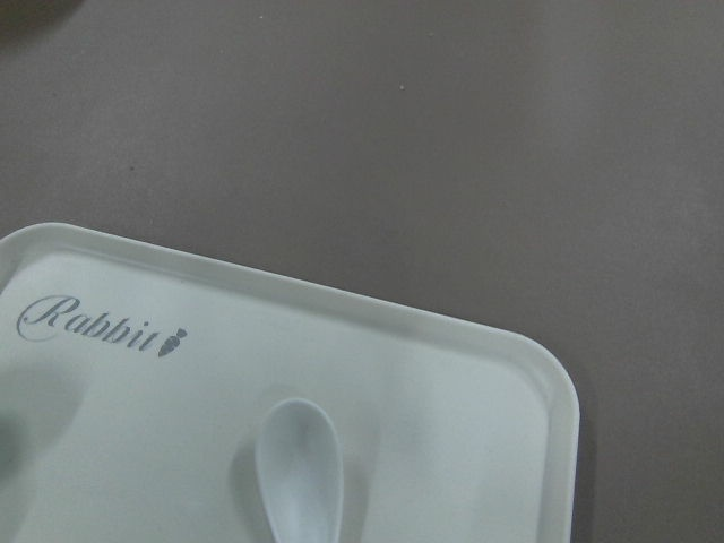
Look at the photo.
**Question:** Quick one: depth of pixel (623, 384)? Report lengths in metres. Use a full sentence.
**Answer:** In this image, the depth of pixel (623, 384) is roughly 0.253 m.

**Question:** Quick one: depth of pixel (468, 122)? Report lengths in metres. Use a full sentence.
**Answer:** Relative to the camera, pixel (468, 122) sits at a depth of 0.334 m.

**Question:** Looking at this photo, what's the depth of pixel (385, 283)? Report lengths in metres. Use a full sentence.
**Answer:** Measured from the camera, pixel (385, 283) is 0.280 m away.

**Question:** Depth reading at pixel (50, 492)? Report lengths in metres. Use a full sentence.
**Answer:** The depth of pixel (50, 492) is 0.231 m.

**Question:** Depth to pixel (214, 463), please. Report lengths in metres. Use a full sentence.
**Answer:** The scene depth at pixel (214, 463) is 0.237 m.

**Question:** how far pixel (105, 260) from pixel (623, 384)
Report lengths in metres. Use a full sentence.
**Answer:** Pixel (105, 260) and pixel (623, 384) sit about 0.274 m from each other.

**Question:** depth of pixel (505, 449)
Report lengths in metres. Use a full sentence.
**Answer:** From the lens, pixel (505, 449) is about 0.238 m away.

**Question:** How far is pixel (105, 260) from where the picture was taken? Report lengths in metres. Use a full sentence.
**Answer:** The estimated depth of pixel (105, 260) from the camera is 0.286 m.

